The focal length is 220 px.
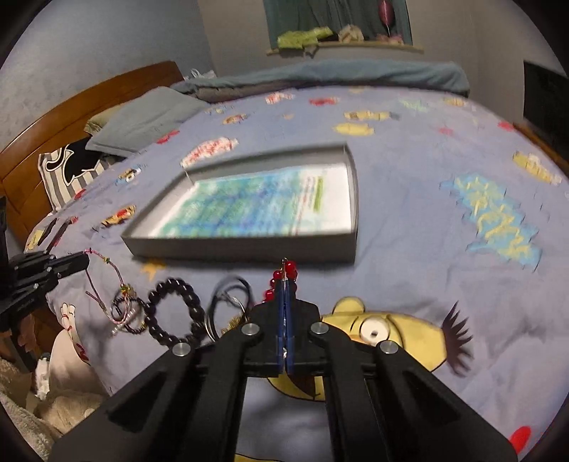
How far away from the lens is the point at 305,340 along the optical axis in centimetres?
7.6

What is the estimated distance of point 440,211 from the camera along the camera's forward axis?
199 millimetres

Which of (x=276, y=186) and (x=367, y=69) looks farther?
(x=367, y=69)

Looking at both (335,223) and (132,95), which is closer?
(335,223)

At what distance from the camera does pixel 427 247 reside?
17.0cm

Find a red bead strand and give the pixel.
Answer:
(290, 268)

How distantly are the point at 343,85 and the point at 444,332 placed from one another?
119.4cm

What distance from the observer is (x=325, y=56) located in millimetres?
1648

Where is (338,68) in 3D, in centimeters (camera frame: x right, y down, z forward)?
(30.4, -89.0, 90.8)

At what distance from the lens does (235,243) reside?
18.8 centimetres

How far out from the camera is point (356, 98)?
0.682 metres

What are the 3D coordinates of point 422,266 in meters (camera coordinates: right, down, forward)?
(0.116, 0.027, 0.152)

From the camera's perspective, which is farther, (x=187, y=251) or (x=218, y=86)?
(x=218, y=86)

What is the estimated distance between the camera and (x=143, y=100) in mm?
913

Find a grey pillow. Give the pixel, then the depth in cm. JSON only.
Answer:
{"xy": [142, 121], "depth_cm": 82.4}

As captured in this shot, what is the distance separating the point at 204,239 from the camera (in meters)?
0.192

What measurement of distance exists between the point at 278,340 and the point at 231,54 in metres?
2.729

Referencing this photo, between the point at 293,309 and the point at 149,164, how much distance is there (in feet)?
2.300

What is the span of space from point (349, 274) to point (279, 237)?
0.210 ft
